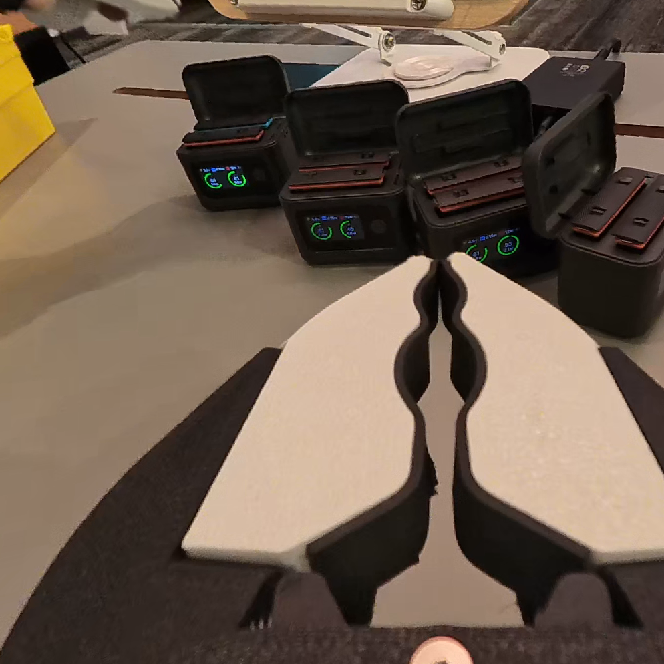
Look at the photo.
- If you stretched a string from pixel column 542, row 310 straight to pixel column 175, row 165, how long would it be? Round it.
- 47cm
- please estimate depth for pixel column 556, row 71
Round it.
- 41cm
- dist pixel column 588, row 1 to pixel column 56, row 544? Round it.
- 342cm
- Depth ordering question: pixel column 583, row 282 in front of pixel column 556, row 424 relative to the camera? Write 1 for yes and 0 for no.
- 0
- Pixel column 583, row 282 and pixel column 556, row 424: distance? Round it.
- 18cm
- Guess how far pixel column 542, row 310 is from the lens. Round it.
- 10cm
